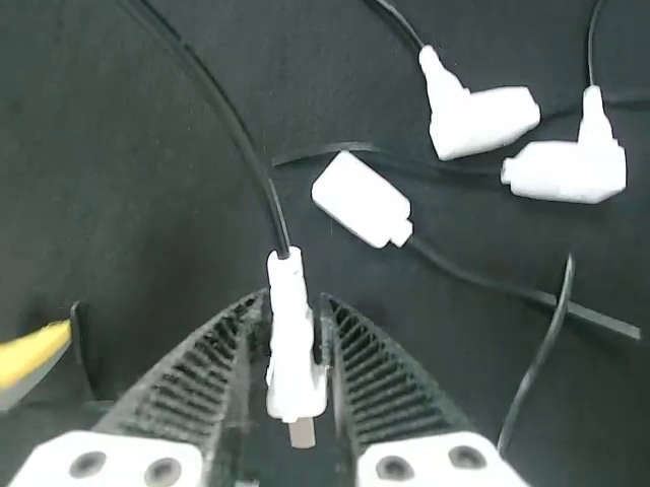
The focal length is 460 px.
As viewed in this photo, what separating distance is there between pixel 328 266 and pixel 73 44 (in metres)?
0.203

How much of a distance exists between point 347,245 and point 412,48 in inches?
4.70

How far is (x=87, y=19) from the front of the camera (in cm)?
27.8

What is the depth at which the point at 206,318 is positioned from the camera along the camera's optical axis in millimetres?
270

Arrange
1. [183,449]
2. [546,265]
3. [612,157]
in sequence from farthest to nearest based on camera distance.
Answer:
[546,265] → [612,157] → [183,449]

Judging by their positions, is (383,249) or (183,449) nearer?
(183,449)

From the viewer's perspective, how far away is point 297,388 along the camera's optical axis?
122 millimetres

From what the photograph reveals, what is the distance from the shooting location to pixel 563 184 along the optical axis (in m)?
0.230

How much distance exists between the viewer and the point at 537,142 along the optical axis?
10.27 inches

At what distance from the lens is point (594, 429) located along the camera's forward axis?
0.255m

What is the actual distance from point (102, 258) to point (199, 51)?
0.135 m

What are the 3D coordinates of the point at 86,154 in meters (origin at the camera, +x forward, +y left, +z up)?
(0.277, 0.139, 0.049)

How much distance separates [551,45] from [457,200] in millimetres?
102

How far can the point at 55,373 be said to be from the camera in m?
0.274

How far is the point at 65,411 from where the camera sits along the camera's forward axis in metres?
0.273

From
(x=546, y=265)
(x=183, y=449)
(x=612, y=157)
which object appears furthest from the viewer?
(x=546, y=265)

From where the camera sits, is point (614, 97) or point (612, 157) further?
point (614, 97)

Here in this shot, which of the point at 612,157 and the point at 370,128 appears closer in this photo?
the point at 612,157

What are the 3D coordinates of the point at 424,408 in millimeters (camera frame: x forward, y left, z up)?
(87, -20, -32)

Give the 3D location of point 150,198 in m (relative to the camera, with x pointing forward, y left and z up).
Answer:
(0.273, 0.100, 0.022)

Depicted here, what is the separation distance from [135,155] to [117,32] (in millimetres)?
75

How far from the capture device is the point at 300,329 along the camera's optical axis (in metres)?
0.122
